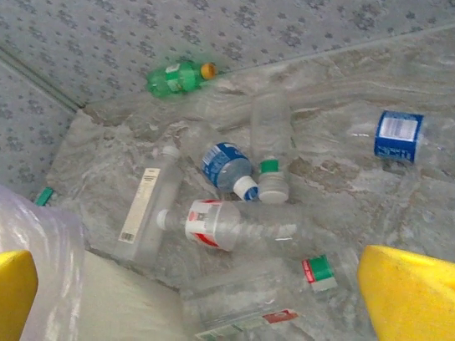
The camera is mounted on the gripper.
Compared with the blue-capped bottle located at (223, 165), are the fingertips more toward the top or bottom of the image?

bottom

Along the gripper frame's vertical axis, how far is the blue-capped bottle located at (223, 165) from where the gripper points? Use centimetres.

down by 15.7

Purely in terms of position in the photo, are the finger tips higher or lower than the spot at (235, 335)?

higher

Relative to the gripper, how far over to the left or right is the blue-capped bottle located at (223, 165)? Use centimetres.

right by 4.2

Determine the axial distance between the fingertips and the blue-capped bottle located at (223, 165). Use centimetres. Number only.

33.6

